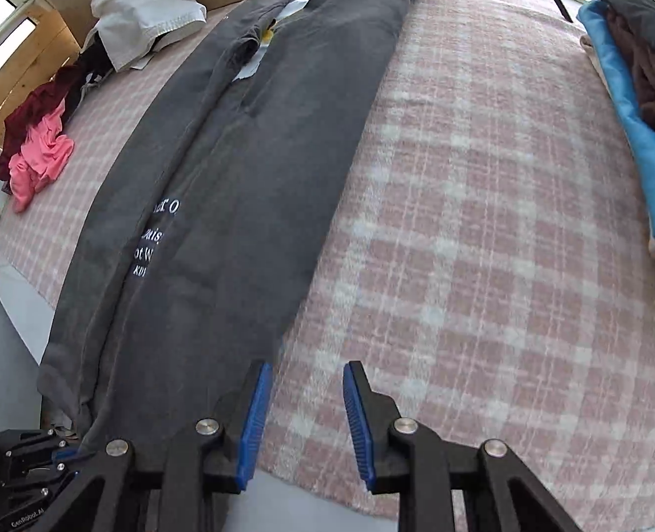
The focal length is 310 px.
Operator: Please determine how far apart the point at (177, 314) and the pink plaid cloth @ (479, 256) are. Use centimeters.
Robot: 18.4 cm.
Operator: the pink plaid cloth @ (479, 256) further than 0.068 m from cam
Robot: Yes.
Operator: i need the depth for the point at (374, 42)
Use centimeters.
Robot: 21.2 cm.
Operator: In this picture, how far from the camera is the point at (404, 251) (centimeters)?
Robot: 16.5 cm.
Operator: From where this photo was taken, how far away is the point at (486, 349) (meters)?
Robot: 0.138 m.
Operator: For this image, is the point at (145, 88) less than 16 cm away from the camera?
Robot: No.
